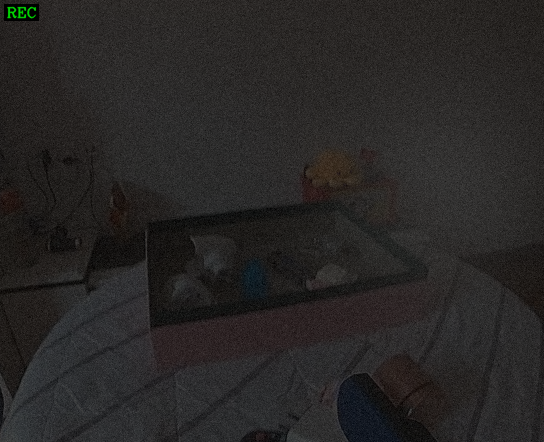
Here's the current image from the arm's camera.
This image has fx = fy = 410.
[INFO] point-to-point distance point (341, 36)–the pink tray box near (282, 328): 1.37 m
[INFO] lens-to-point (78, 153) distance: 1.29 m
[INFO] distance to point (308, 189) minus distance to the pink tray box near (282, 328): 1.14 m
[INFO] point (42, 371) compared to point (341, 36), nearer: point (42, 371)
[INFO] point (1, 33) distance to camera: 1.07 m
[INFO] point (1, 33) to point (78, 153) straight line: 0.54 m
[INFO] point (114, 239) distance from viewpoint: 1.37 m
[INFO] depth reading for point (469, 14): 1.56 m
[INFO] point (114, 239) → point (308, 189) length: 0.73 m
